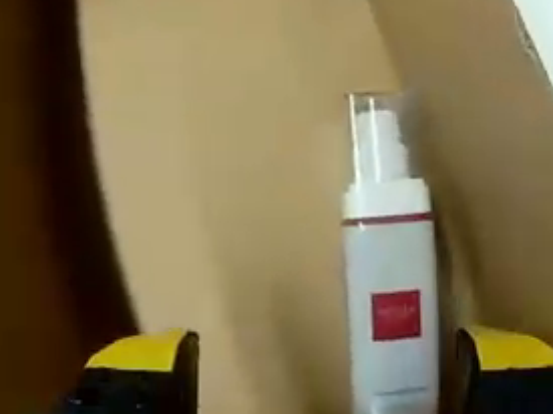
Prompt: between the point at (288,290) and the point at (61,408) which is further from camera
Response: the point at (288,290)

Prompt: Camera distance of the point at (139,328)?
Response: 160 mm

Prompt: Say which is more distant from the camera: the point at (481,370) or the point at (226,185).
Response: the point at (226,185)

Prompt: How far is the point at (481,370) to the point at (477,173)?
Response: 54 mm

Prompt: Give me the range from the camera to the point at (505,161).
Response: 91 mm

